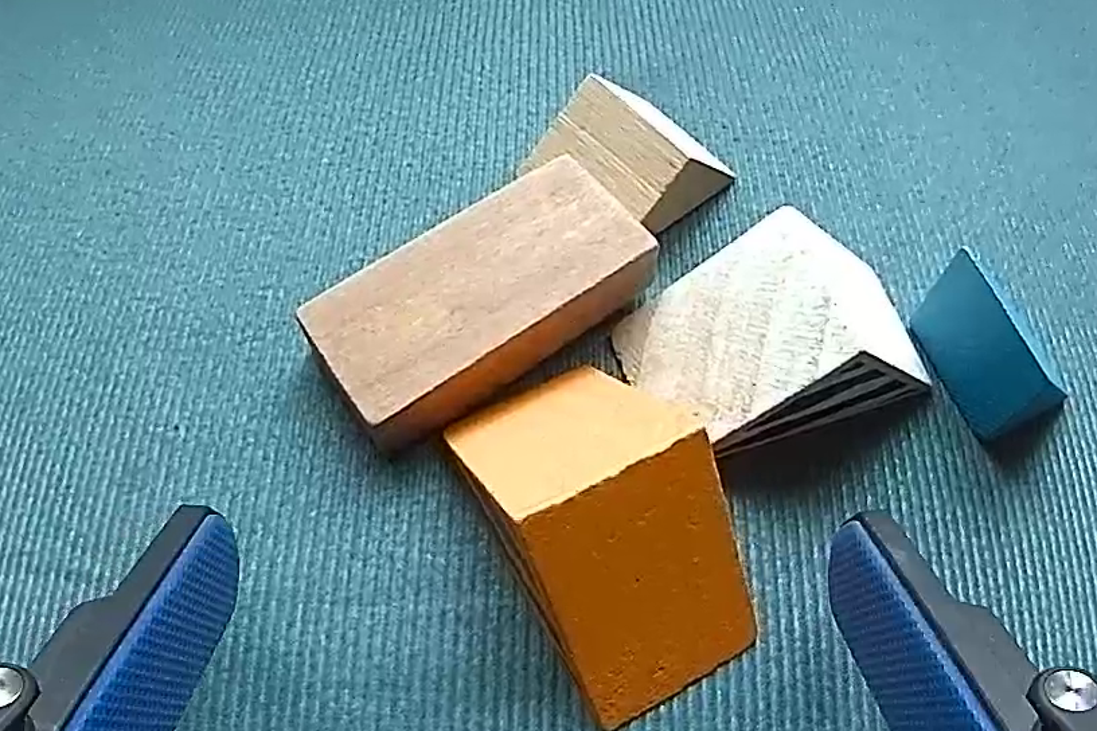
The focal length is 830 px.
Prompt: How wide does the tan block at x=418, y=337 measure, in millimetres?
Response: 30 millimetres

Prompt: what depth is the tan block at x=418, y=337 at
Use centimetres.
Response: 13.6 centimetres

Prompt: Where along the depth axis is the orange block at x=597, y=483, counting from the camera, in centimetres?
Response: 10.6 centimetres

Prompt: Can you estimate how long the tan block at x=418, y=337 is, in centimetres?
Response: 5.9 centimetres

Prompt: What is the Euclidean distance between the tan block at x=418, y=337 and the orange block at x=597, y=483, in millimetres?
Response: 44 millimetres

